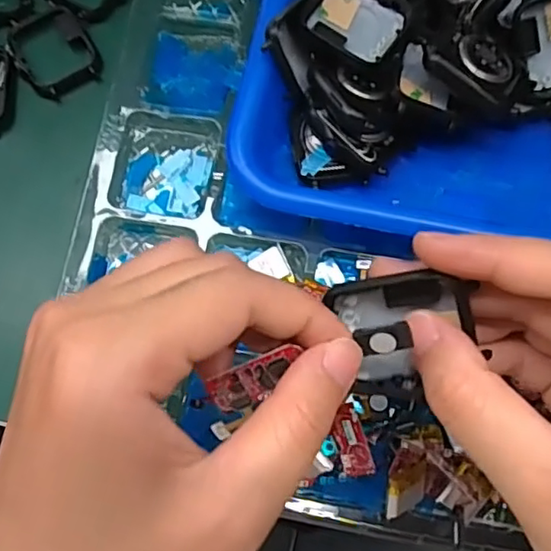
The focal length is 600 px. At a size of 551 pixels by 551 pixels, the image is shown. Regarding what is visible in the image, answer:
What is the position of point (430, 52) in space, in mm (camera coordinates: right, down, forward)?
(63, -91, 249)

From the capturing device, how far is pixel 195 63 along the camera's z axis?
0.30 metres

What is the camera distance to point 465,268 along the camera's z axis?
161mm

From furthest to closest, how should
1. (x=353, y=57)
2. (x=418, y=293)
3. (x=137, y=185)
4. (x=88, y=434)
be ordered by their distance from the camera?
(x=137, y=185)
(x=353, y=57)
(x=418, y=293)
(x=88, y=434)

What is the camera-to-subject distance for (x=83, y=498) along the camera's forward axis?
0.13 metres

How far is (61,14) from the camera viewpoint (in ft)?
0.99

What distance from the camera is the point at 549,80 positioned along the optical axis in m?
0.27

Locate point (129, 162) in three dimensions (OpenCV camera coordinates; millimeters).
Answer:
(-69, -53, 282)

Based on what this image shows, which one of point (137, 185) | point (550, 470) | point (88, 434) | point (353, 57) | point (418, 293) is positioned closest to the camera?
point (88, 434)

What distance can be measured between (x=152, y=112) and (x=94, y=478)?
0.20m

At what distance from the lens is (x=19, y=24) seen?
296 mm

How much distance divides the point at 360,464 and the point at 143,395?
13.7 centimetres

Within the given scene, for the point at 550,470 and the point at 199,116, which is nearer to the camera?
the point at 550,470

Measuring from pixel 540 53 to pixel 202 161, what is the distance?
0.521 ft

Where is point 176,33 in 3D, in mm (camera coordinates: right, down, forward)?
(-51, -122, 305)

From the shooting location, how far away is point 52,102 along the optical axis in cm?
29.5

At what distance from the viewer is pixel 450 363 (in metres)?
0.16

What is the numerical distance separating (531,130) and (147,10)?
7.57 inches

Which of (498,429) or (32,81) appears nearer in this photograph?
(498,429)

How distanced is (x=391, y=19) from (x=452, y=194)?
0.263ft

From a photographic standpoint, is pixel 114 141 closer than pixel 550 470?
No

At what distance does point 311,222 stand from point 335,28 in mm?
84

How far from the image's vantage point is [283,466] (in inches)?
5.59
